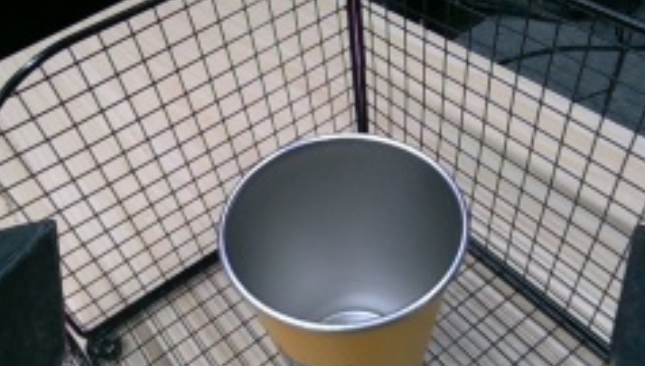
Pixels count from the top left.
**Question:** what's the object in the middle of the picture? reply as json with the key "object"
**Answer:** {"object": "cup"}

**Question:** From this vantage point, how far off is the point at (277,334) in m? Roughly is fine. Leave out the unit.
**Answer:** 0.20

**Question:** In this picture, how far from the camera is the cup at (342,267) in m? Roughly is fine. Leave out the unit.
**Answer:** 0.29

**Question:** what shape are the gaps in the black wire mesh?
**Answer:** the gaps in the mesh are roughly square.

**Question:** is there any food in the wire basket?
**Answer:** no, there isn't

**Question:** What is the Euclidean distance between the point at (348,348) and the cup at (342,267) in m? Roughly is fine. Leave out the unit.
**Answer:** 0.10

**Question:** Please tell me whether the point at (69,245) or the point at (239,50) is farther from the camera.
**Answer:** point at (239,50)

